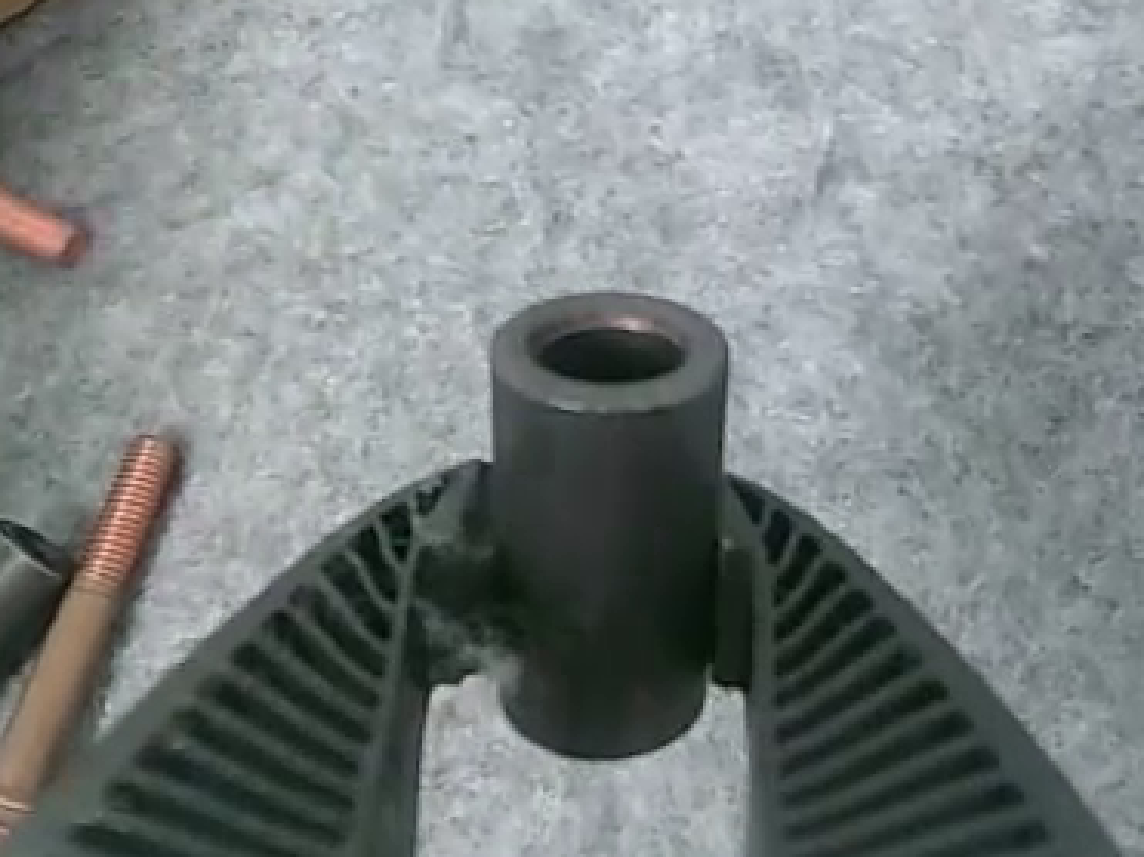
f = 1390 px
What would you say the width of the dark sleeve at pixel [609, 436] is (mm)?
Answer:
19
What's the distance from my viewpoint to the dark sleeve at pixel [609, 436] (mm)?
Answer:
109
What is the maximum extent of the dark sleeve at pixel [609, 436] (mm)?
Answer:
42
